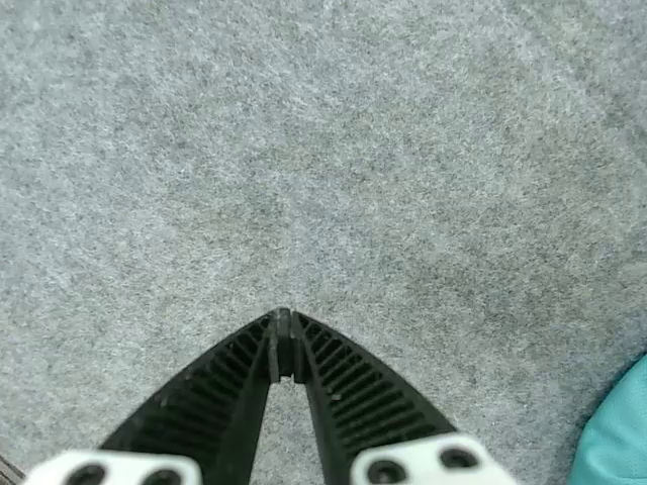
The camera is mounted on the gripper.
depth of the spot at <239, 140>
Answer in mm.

The depth is 193 millimetres.

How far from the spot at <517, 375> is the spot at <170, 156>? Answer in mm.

approx 178 millimetres

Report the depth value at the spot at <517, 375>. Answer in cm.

About 20.3 centimetres from the camera.

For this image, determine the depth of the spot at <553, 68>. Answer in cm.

I'd estimate 18.2 centimetres.

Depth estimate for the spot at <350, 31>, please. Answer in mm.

184 millimetres.

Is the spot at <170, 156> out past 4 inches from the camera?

yes

